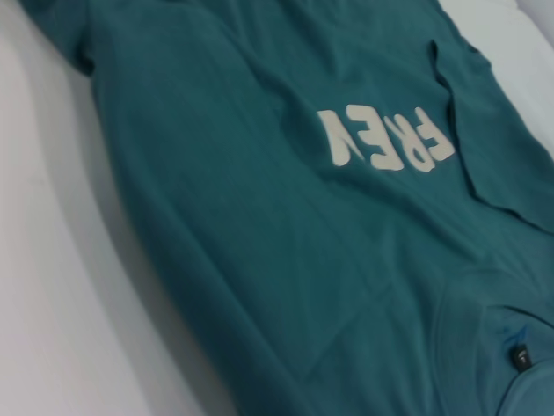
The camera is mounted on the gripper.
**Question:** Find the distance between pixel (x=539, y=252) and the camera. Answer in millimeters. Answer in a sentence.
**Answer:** The photo places pixel (x=539, y=252) at a depth of 427 millimeters.

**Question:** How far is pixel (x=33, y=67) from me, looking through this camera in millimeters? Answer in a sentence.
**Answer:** Pixel (x=33, y=67) appears at a camera distance of 235 millimeters.

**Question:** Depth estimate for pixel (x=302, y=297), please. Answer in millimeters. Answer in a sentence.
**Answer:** Pixel (x=302, y=297) appears at a camera distance of 242 millimeters.

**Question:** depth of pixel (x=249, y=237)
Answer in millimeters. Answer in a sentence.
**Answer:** The distance from the camera to pixel (x=249, y=237) is 238 millimeters.

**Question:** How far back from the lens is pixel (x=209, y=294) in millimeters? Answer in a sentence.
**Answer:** The camera sees pixel (x=209, y=294) at a depth of 211 millimeters.

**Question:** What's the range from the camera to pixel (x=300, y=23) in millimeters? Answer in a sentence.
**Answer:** Pixel (x=300, y=23) lies at roughly 385 millimeters from the camera.

